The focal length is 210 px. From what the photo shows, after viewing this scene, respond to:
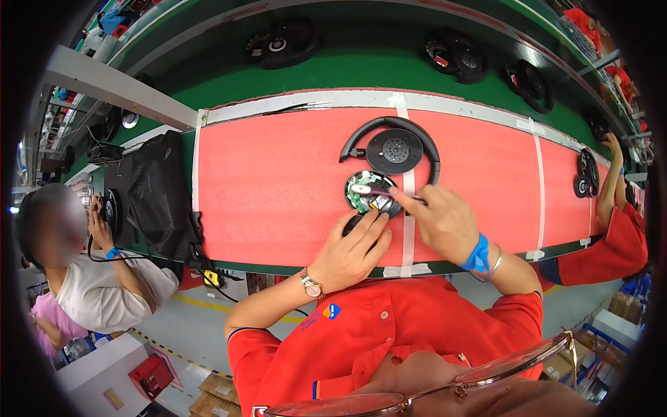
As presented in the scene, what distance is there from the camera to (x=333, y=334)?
0.243 meters

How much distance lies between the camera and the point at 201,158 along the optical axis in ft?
1.171

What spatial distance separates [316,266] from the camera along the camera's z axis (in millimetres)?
310

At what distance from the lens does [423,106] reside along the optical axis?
0.329 meters

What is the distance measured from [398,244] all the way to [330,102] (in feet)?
0.893

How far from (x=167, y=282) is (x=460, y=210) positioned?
3.004ft

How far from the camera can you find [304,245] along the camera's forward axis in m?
0.350

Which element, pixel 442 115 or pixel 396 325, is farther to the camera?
pixel 442 115

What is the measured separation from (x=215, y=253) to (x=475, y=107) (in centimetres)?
59.5

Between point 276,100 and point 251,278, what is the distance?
481 mm

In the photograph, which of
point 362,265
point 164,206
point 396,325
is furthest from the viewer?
point 164,206

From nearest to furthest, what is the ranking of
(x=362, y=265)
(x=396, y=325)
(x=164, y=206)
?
(x=396, y=325), (x=362, y=265), (x=164, y=206)

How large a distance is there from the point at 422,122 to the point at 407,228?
18.7 cm

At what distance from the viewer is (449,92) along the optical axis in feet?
1.081

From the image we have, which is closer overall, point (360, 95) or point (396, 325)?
point (396, 325)

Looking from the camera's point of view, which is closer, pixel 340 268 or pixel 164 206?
pixel 340 268

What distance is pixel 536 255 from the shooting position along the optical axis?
32.1cm

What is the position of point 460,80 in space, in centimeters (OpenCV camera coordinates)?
(25.5, -27.4, 31.8)

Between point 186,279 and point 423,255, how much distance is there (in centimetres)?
97.3

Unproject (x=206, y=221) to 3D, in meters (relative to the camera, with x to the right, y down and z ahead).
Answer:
(-0.257, 0.015, 0.363)

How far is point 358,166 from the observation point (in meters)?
0.335

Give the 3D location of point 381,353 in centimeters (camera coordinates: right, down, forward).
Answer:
(4.7, 14.9, 18.9)

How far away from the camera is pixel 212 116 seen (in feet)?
1.187
